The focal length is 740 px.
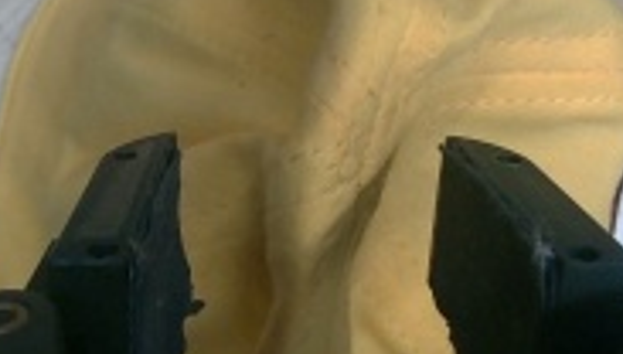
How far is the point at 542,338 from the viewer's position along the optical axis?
0.077 meters

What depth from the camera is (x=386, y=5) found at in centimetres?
8.6

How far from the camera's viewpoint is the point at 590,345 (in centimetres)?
7.7

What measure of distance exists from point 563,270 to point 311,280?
0.030m

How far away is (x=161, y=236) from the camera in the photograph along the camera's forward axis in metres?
0.091

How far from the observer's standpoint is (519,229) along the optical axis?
82 millimetres

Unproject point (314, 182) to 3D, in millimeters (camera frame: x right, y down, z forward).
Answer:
(0, 1, 88)

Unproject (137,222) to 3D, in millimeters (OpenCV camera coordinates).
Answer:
(-20, 5, 82)

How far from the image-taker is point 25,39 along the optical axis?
0.225m

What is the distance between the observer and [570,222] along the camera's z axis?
83mm

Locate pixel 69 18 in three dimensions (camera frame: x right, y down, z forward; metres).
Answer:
(-0.075, -0.049, 0.223)

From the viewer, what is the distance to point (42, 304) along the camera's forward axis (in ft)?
0.234

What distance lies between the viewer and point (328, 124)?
3.42 inches
